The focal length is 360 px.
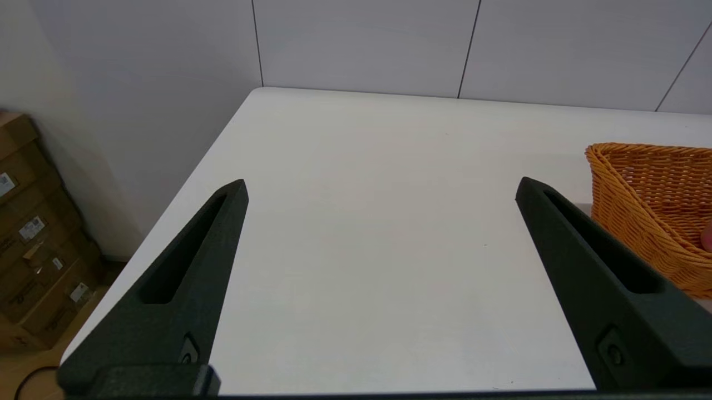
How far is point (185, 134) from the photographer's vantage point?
0.796 meters

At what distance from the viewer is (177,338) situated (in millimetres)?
69

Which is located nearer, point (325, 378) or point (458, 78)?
point (325, 378)

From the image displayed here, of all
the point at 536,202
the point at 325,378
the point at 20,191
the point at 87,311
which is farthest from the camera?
the point at 87,311

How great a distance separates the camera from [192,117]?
0.767 metres

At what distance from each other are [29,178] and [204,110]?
503mm

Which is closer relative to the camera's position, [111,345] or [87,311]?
[111,345]

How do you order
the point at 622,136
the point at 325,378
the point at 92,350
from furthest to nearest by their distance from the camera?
the point at 622,136
the point at 325,378
the point at 92,350

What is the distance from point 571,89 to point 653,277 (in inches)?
30.15

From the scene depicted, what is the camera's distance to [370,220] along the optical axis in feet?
1.399

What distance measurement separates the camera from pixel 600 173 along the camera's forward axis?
0.383 meters

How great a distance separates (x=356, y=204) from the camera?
448 millimetres

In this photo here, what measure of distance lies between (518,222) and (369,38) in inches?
16.60

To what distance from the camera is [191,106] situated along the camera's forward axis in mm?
748

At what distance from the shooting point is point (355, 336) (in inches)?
12.31

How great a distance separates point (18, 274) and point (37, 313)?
0.144 meters

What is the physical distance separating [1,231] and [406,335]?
1015 mm

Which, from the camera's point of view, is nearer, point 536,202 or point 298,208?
point 536,202

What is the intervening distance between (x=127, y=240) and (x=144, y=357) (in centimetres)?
119.8

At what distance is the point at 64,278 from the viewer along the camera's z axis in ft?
3.362

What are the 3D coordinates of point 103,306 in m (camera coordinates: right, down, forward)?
(-0.221, 0.087, 0.304)

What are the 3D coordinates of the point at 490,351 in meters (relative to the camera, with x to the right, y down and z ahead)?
(0.113, 0.128, 0.311)

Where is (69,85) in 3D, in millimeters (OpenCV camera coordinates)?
(-604, -248, 736)
